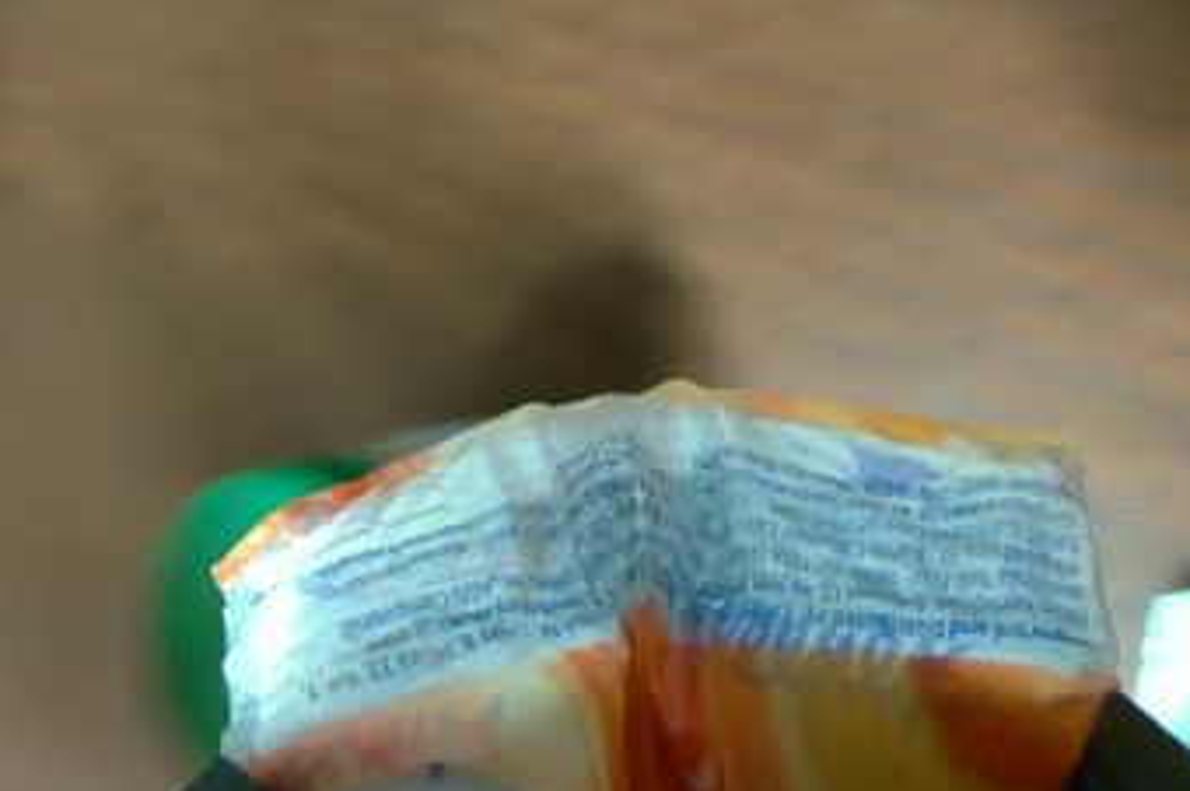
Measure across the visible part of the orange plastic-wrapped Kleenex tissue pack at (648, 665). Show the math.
True size ≈ 5.6 cm
Edge pixels: (229, 665), (1111, 665)
Size in pixels = 1111 − 229 = 882 px
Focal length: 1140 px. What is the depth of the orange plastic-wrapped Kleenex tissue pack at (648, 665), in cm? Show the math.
Depth = focal length × true size / size in pixels = 1140 × 5.6 / 882 = 7.2 cm
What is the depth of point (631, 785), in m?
0.069
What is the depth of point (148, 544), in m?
0.325
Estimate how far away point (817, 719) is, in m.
0.069
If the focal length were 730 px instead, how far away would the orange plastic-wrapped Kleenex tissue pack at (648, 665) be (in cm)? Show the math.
Depth = focal length × true size / size in pixels = 730 × 5.6 / 882 = 4.6 cm
